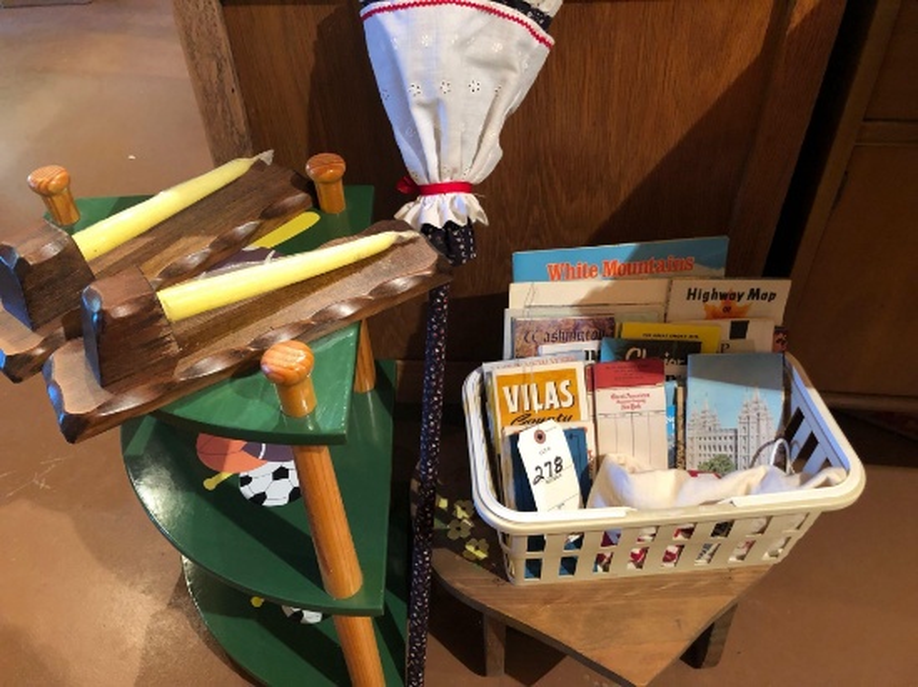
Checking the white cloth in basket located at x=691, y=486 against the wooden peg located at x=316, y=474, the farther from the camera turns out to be the white cloth in basket.
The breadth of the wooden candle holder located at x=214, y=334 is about 96 mm.
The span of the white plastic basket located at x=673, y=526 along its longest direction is 332 mm.
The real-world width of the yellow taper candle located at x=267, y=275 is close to 20 mm.
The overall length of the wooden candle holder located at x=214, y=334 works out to 291 mm.
